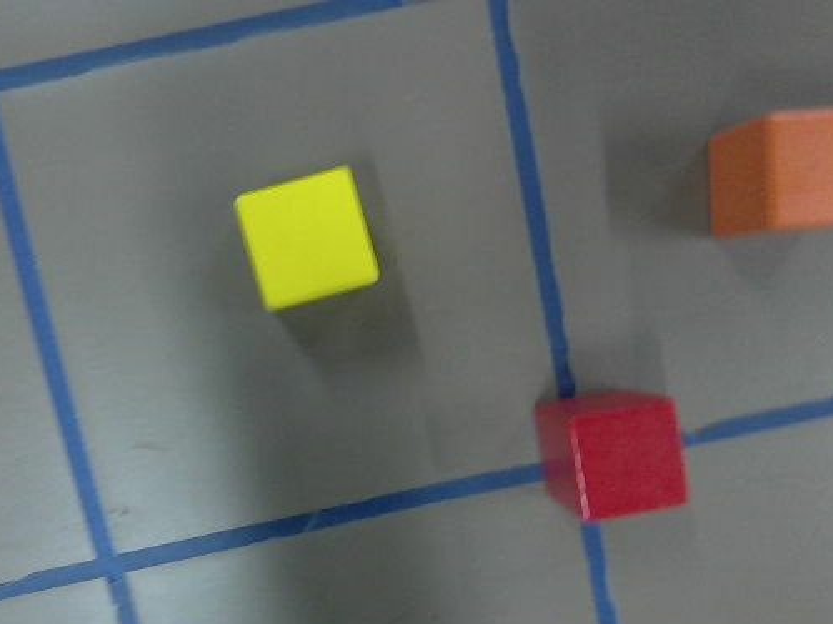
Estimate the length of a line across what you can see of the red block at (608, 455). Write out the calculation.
Physical size ≈ 6.0 cm
Edges: (545, 466), (679, 443)
Apparent size = √((679 − 545)² + (466 − 443)²) = 136 px
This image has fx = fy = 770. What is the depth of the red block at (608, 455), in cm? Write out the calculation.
Distance from the camera = focal length × physical size ÷ apparent size = 770 × 6.0 ÷ 136 = 34.0 cm
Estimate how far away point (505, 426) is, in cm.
38.6
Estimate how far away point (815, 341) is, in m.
0.385
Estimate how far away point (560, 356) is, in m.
0.383
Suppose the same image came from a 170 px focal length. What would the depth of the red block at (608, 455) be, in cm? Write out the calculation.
Distance from the camera = focal length × physical size ÷ apparent size = 170 × 6.0 ÷ 136 = 7.5 cm
